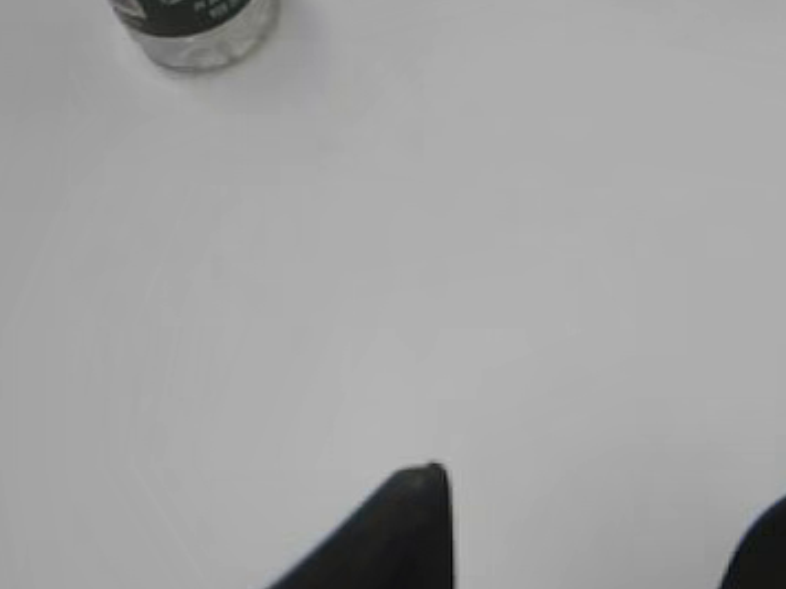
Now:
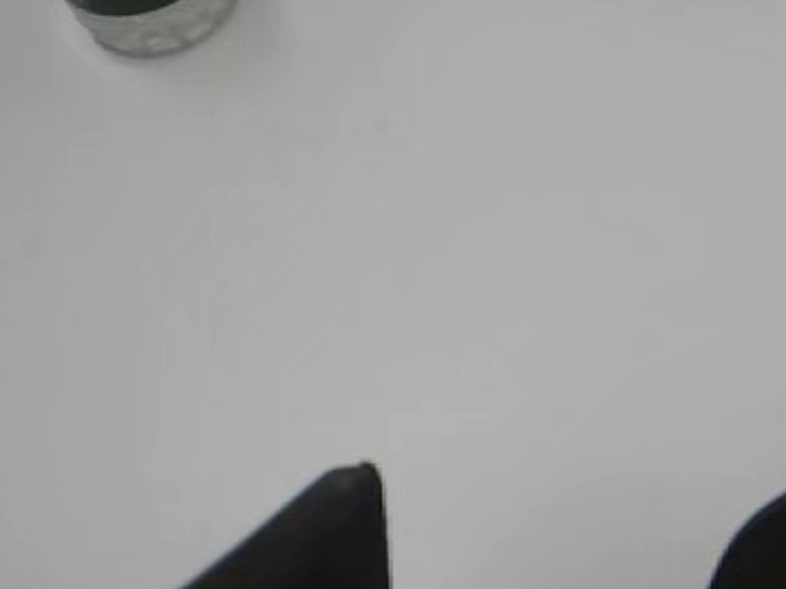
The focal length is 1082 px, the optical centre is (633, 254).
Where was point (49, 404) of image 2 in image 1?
[118, 406]
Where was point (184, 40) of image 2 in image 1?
[231, 56]
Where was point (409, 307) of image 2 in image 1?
[446, 315]
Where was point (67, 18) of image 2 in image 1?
[122, 37]
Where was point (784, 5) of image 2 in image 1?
out of view
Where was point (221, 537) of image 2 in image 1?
[278, 529]
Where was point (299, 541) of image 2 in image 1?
on the gripper
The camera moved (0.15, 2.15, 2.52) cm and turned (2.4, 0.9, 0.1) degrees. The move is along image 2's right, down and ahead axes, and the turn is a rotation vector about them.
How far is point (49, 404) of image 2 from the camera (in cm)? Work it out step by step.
In image 1: (118, 406)
Lens distortion: small
Without the rotation = (118, 406) rotated by (-2.4, -0.9, -0.1) degrees = (94, 455)
Parallax in y = 455 − 404 = 51 px
Pixels from centre = 455 − 254 = 201 px
Depth = (focal length × move down − pixels from centre × move ahead) ÷ parallax = (1082 × 2.15 − 201 × 2.52) ÷ 51 = (2326.3 − 506.52) ÷ 51 = 1819.78 ÷ 51 = 35.7 cm
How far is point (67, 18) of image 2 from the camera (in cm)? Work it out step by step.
In image 1: (122, 37)
Lens distortion: small
Without the rotation = (122, 37) rotated by (-2.4, -0.9, -0.1) degrees = (105, 83)
Parallax in y = 83 − 18 = 65 px
Pixels from centre = 83 − 254 = -171 px
Depth = (focal length × move down − pixels from centre × move ahead) ÷ parallax = (1082 × 2.15 − (-171) × 2.52) ÷ 65 = (2326.3 − (-430.92)) ÷ 65 = 2757.22 ÷ 65 = 42.4 cm
